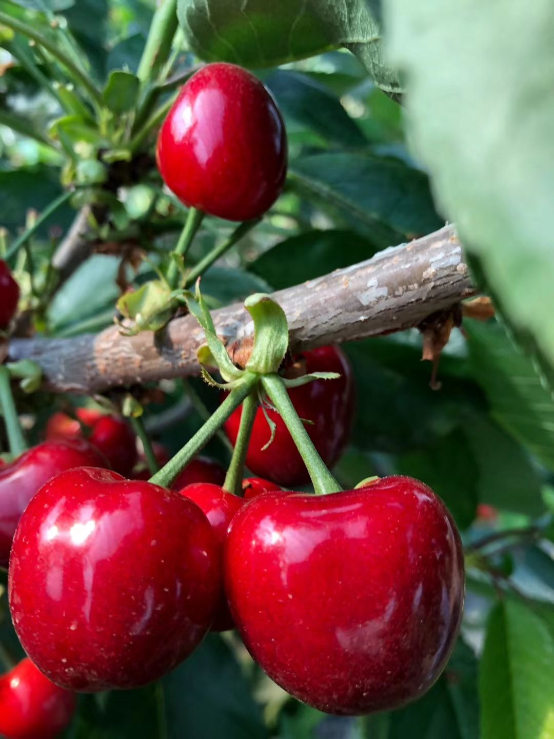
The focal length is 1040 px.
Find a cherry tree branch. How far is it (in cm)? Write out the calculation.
Location: (304, 307)
Opposite edges: (13, 358), (467, 270)
Size in the image = sqrt((467 - 13)^2 + (358 - 270)^2) = 462 px
Real size ≈ 5.9 cm
Depth = focal length * real size / size in the image = 1040 * 5.9 / 462 = 13.3 cm
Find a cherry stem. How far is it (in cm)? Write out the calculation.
Location: (300, 436)
Opposite edges: (268, 375), (329, 492)
Size in the image = sqrt((329 - 268)^2 + (492 - 375)^2) = 132 px
Real size ≈ 1.6 cm
Depth = focal length * real size / size in the image = 1040 * 1.6 / 132 = 12.6 cm
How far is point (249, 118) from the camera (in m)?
0.144
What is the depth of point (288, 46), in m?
0.159
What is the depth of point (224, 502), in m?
0.131
